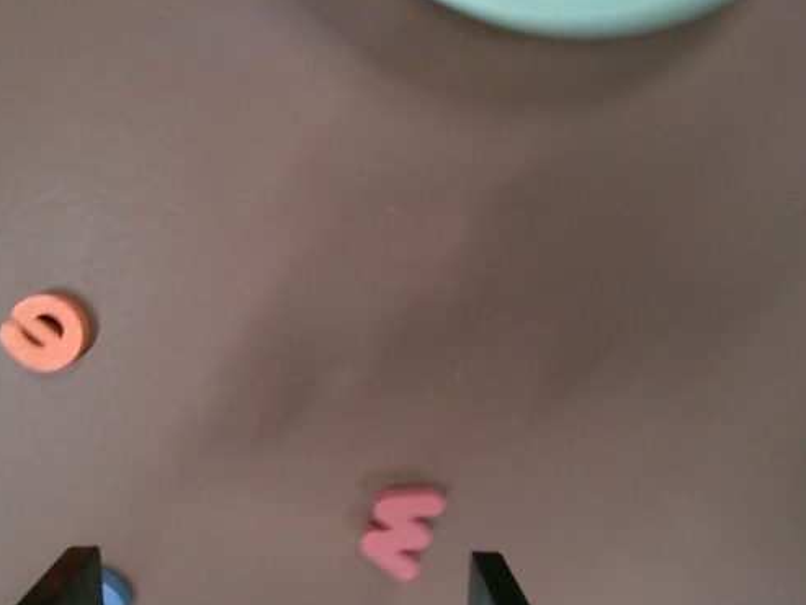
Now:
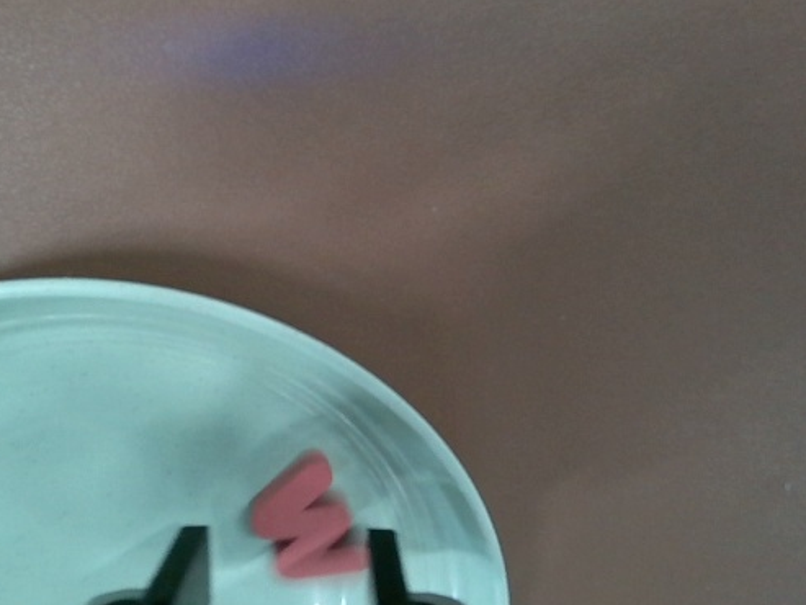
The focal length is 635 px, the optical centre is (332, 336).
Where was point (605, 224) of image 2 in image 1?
out of view
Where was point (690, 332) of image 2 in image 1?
out of view
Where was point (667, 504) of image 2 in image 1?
out of view
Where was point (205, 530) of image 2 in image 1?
on the gripper
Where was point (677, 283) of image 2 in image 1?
out of view
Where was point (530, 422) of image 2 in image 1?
out of view
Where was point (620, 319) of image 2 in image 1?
out of view
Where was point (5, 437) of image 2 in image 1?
out of view
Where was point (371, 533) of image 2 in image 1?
on the gripper
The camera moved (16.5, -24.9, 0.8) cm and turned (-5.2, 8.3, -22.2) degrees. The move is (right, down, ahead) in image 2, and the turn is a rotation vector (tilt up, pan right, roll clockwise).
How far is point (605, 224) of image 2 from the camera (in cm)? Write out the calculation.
Match in image 1: out of view, so can't triangulate
Depth ≈ 15.4 cm
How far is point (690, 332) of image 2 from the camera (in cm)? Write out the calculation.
Match in image 1: out of view, so can't triangulate
Depth ≈ 16.6 cm
